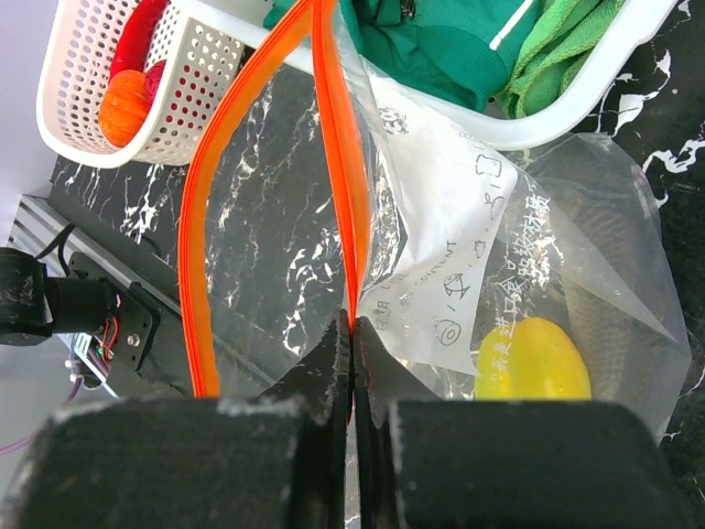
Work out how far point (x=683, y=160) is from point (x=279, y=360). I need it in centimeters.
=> The straight-line distance between point (x=683, y=160) and point (x=279, y=360) is 32.1 centimeters.
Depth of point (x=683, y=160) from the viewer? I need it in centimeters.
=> Looking through the camera, point (x=683, y=160) is about 24.3 centimeters away.
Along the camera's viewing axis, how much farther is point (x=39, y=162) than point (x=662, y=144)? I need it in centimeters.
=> Depth-wise, point (x=39, y=162) exceeds point (x=662, y=144) by 41.3 centimeters.
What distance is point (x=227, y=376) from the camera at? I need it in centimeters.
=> In camera coordinates, point (x=227, y=376) has a depth of 40.6 centimeters.
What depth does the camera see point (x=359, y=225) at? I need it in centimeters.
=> The depth of point (x=359, y=225) is 12.7 centimeters.
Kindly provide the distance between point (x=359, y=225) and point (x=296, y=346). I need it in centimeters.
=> The direct distance between point (x=359, y=225) and point (x=296, y=346) works out to 26.0 centimeters.
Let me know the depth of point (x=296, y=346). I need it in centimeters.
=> Point (x=296, y=346) appears at a camera distance of 36.9 centimeters.
